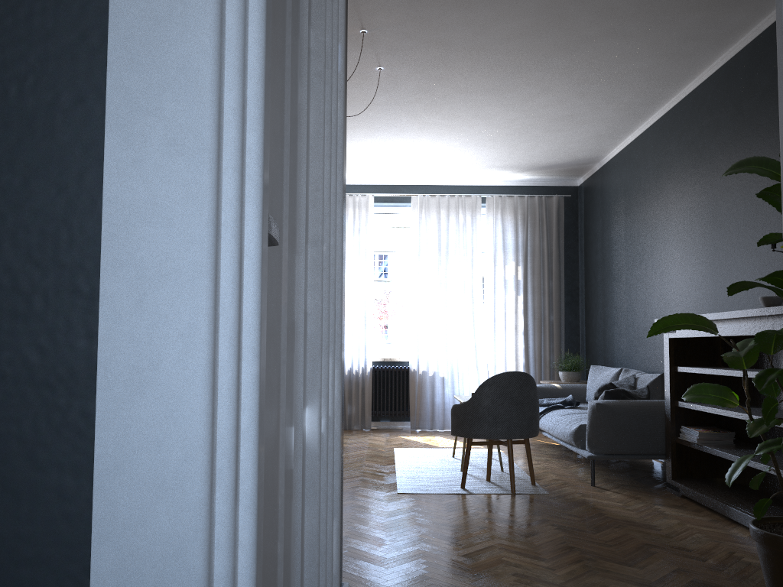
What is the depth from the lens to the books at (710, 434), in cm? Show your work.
Edges: (680, 433), (734, 437)
Actual span across the view ~ 34.8 cm
Span in pixels = sqrt((734 - 680)**2 + (437 - 433)**2) = 54 px
Focal length ~ 680 px
Depth = focal length * actual span / span in pixels = 680 * 34.8 / 54 = 438.2 cm
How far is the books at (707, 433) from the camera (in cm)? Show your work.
Edges: (680, 431), (734, 433)
Actual span across the view ~ 34.8 cm
Span in pixels = sqrt((734 - 680)**2 + (433 - 431)**2) = 54 px
Depth = focal length * actual span / span in pixels = 680 * 34.8 / 54 = 438.2 cm
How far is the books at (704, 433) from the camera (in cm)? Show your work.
Edges: (680, 431), (733, 436)
Actual span across the view ~ 34.5 cm
Span in pixels = sqrt((733 - 680)**2 + (436 - 431)**2) = 53 px
Depth = focal length * actual span / span in pixels = 680 * 34.5 / 53 = 442.6 cm
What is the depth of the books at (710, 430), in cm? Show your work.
Edges: (680, 429), (728, 430)
Actual span across the view ~ 30.8 cm
Span in pixels = sqrt((728 - 680)**2 + (430 - 429)**2) = 48 px
Depth = focal length * actual span / span in pixels = 680 * 30.8 / 48 = 436.3 cm
